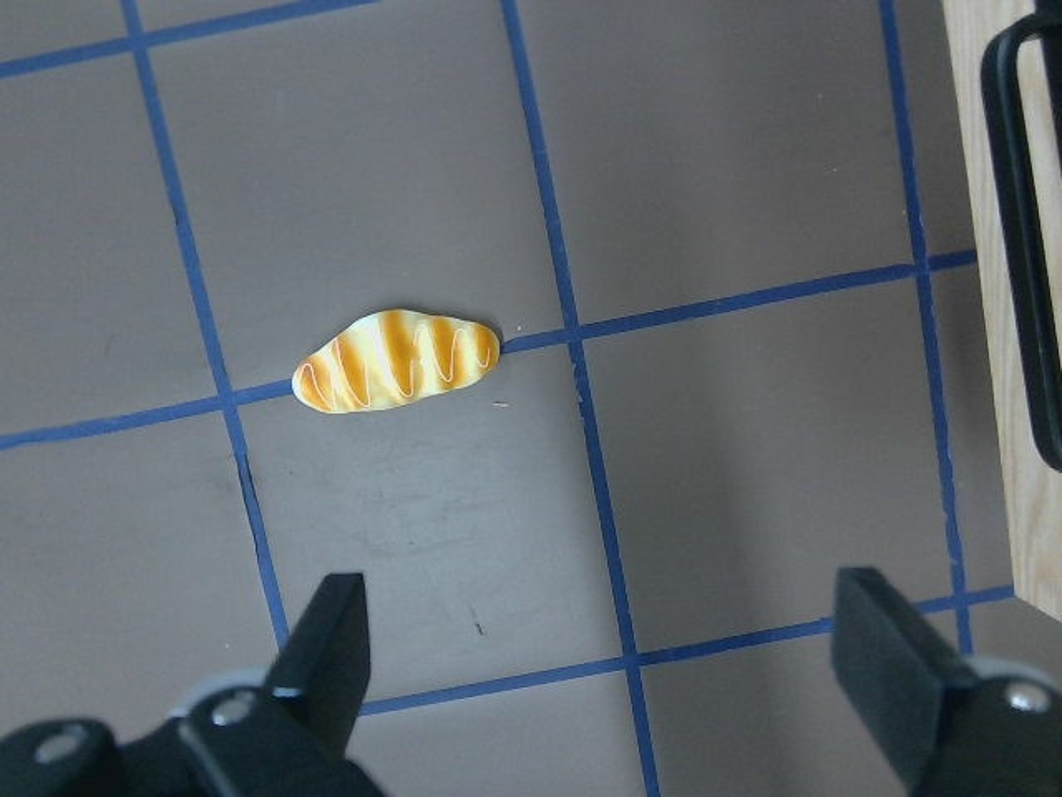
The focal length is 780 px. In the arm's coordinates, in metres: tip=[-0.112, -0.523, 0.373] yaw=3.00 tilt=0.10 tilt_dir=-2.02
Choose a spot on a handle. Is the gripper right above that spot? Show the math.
Handle: pixel (1019, 215)
Where the gripper would land: (557, 393)
Error right in the picture ≈ 0.177 m
Error up in the picture ≈ 0.091 m
Picture right, in the arm's axes = (cos(yaw), sin(yaw)) = (cos(3.00), sin(3.00)) = (-0.990, 0.141)
Picture up, in the arm's axes = (-sin(yaw), cos(yaw)) = (-0.141, -0.990)
Move = error right × picture right + error up × picture up = 0.177 × (-0.990, 0.141) + 0.091 × (-0.141, -0.990) = (-0.188, -0.065) m
Target = tip + move = (-0.112, -0.523) + (-0.188, -0.065) = (-0.300, -0.588) m
Distance to move = √((-0.188)² + (-0.065)²) = 0.199 m
Lined up (within 0.02 m)? 0.199 ≥ 0.02, so no
